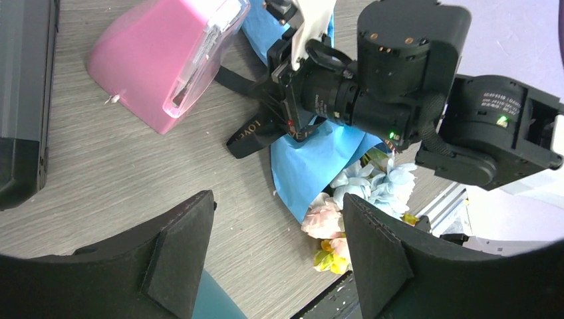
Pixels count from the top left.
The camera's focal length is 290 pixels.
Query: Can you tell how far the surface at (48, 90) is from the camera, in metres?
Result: Depth: 0.237 metres.
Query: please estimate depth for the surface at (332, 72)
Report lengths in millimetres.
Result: Looks like 267 millimetres.
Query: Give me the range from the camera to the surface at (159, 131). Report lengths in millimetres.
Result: Close to 332 millimetres.
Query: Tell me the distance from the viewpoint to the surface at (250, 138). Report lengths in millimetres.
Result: 358 millimetres.
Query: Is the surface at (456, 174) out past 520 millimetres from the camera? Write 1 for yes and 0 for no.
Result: 0
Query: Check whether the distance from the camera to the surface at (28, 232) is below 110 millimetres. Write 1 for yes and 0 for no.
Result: 0
